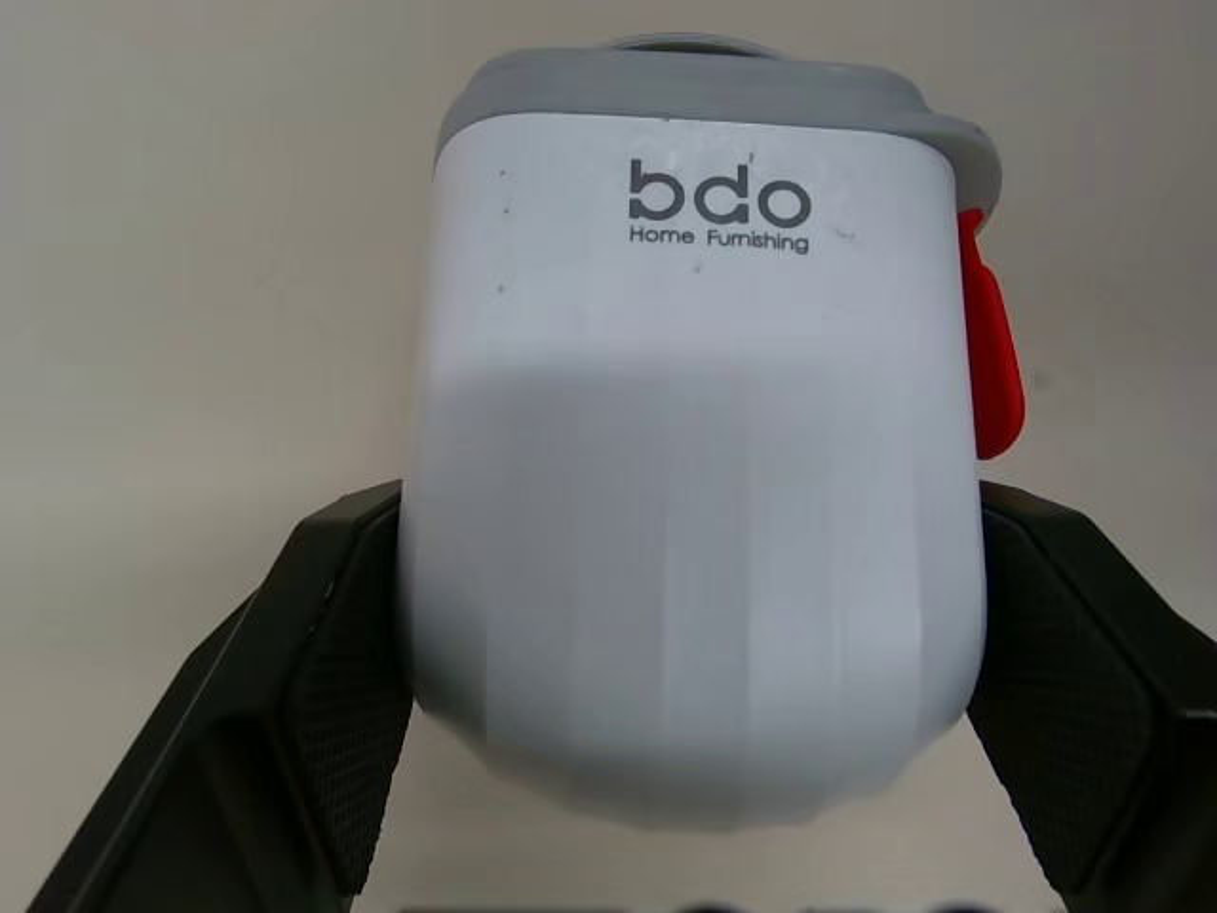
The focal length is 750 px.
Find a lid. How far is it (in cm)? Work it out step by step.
Location: (691, 77)
Endpoints: (473, 80), (992, 143)
Apparent size = √((992 − 473)² + (143 − 80)²) = 523 px
True size ≈ 6.1 cm
Depth = focal length × true size ÷ apparent size = 750 × 6.1 ÷ 523 = 8.7 cm
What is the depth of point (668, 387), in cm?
7.2
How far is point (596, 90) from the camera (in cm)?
8.2
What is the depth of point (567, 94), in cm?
8.2
